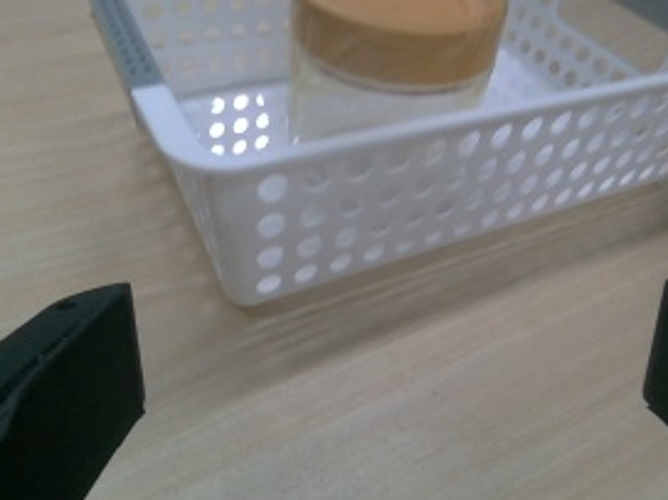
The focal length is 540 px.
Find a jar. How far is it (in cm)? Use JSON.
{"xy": [398, 55], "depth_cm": 17.4}
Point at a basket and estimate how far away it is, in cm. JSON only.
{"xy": [459, 205], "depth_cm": 20.5}
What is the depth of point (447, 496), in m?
0.163
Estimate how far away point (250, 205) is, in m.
0.153
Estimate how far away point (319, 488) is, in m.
0.161
